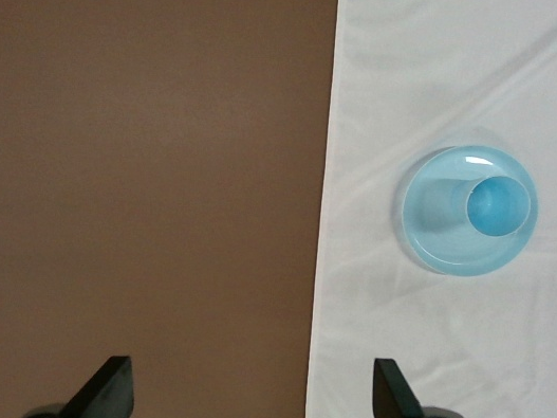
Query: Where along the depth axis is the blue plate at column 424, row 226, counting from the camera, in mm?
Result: 582 millimetres
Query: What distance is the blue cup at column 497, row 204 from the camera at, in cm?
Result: 53.1 centimetres
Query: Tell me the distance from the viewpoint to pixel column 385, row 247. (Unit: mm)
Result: 593 millimetres
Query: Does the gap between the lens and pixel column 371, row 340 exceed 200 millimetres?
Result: yes
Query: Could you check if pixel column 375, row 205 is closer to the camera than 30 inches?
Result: yes
